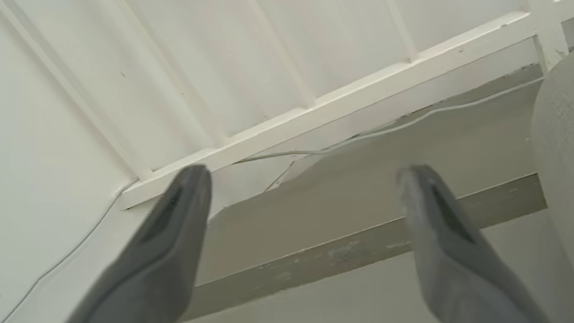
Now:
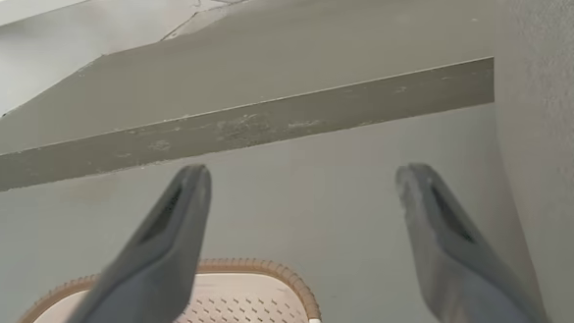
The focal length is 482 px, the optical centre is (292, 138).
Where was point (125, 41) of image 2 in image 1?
[240, 194]
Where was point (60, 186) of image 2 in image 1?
[204, 321]
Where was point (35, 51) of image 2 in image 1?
hidden
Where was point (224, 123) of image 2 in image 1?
[334, 252]
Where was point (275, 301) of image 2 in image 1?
out of view
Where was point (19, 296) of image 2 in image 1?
out of view
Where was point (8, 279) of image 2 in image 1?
out of view
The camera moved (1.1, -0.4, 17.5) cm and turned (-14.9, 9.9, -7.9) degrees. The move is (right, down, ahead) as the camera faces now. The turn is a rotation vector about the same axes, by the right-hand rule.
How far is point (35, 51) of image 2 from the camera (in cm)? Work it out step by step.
Same point in image 1: hidden, so can't triangulate
Depth by eye ≈ 86.7 cm
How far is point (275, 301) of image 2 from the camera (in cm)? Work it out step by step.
Same point in image 1: out of view, so can't triangulate
Depth by eye ≈ 41.8 cm
